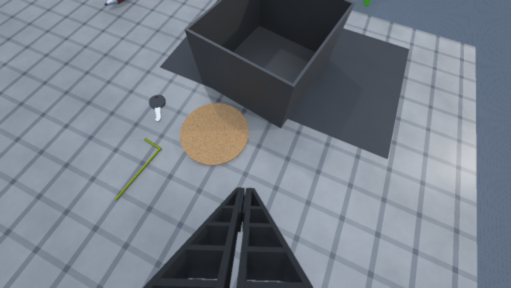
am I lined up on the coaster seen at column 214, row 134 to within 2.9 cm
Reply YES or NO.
NO.

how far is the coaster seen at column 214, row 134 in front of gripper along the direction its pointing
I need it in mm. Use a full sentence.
The forward offset of the coaster seen at column 214, row 134 from the gripper's fingertips along the approach axis is 114 mm.

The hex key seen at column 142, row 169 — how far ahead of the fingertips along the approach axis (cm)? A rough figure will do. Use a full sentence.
To be level with the hex key seen at column 142, row 169, the gripper must still advance 8 cm.

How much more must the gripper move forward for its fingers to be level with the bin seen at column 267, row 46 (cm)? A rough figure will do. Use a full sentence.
The bin seen at column 267, row 46 lies ahead of the gripper tips, along the gripper axis, by 21 cm.

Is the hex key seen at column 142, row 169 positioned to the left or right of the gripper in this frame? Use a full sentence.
To bring the tool in line with the hex key seen at column 142, row 169, nudge it left.

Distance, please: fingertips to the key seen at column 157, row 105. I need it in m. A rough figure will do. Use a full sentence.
The gap between the jaw tips and the key seen at column 157, row 105 is about 0.20 m.

